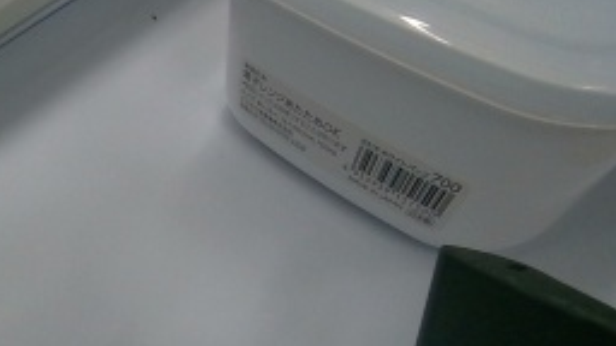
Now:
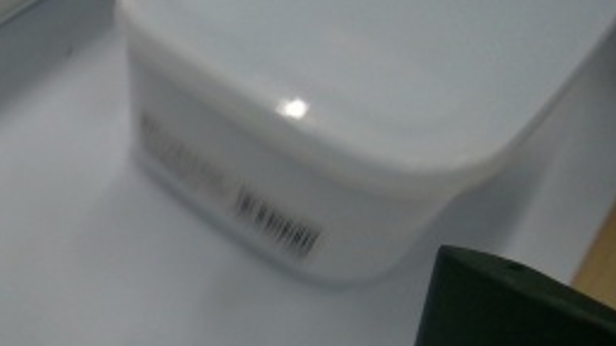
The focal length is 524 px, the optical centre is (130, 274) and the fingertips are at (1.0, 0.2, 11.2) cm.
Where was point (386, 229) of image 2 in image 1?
[548, 181]
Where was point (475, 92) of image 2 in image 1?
out of view
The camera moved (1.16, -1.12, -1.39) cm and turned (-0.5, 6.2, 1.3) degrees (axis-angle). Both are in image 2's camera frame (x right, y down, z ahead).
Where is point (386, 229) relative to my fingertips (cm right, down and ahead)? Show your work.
Match in image 1: (548, 181)
Lens distortion: small
With the camera's turn undone = (548, 181) rotated by (0.5, -6.2, -1.3) degrees = (461, 175)
Shift in x = 461 - 386 = 75 px
Pixels from centre = 461 - 130 = 331 px
Depth = (focal length * move right - pixels from centre * move ahead) / shift = (524 * 1.16 - 331 * (-1.39)) / 75 = (607.84 - (-460.09)) / 75 = 1067.93 / 75 = 14.2 cm
Right of the camera = (x - centre x) * depth / focal length = (386 - 130) * 14.2 / 524 = 6.9 cm
Down from the camera = (y - centre y) * depth / focal length = (229 - 274) * 14.2 / 524 = -1.2 cm
Offset = (right, down, depth) - fingertips = (6.9, -1.2, 14.2) - (1.0, 0.2, 11.2) = (5.9, -1.4, 3.0) cm
If I closed now, would that point be between the fingertips? no
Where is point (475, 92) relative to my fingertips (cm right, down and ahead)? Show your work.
Match in image 1: out of view, so can't triangulate
Depth ~ 12.3 cm
Right of the camera = (x - centre x) * depth / focal length = (475 - 130) * 12.3 / 524 = 8.1 cm
Down from the camera = (y - centre y) * depth / focal length = (92 - 274) * 12.3 / 524 = -4.3 cm
Offset = (right, down, depth) - fingertips = (8.1, -4.3, 12.3) - (1.0, 0.2, 11.2) = (7.1, -4.5, 1.1) cm
If I closed now, would that point be between the fingertips? no
